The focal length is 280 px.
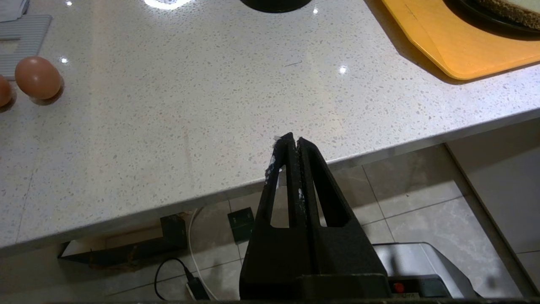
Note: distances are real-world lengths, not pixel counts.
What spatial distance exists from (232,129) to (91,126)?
18.4cm

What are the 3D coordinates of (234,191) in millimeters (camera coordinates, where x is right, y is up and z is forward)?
(-42, -42, 320)

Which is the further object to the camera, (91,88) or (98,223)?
(91,88)

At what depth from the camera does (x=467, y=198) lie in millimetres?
1184

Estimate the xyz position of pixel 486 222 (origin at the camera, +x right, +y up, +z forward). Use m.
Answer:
(0.894, -0.278, 1.116)

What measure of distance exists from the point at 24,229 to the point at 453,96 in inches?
21.36

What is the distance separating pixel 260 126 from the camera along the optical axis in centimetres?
34.3

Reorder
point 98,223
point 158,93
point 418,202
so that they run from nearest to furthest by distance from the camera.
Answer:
point 98,223 → point 158,93 → point 418,202

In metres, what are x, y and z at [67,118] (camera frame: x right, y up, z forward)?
(-0.269, 0.048, 0.358)

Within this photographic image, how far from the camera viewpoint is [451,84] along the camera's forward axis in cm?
36.4

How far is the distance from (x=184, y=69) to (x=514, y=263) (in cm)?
133.9

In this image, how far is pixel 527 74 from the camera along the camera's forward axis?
1.208 feet

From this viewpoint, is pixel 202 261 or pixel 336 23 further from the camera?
pixel 202 261

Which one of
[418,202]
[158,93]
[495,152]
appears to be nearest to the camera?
[158,93]

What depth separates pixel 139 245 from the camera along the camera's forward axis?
3.485 ft

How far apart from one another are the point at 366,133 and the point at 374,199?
0.961 metres

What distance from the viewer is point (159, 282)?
107.7 centimetres

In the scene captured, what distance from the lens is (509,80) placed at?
36.5 cm

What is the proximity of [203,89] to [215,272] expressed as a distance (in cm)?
92.0

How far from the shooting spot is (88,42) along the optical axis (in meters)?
0.407

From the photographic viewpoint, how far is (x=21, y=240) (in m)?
0.295

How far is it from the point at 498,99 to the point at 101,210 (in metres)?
0.507

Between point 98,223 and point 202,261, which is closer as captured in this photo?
point 98,223
